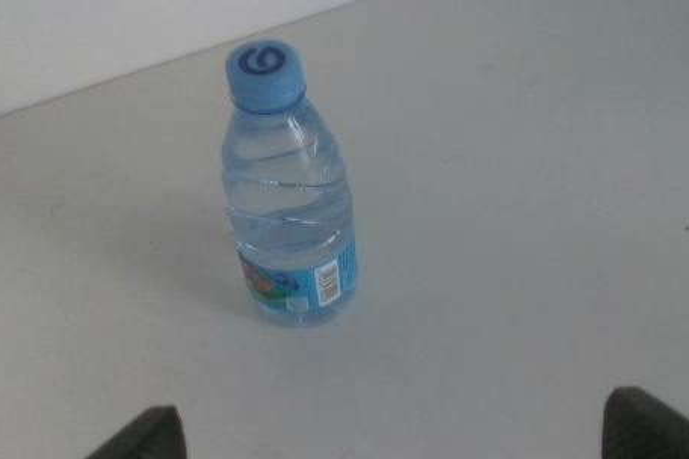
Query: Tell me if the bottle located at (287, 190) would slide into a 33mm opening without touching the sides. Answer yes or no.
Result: no
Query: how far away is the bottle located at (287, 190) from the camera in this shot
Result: 0.308m
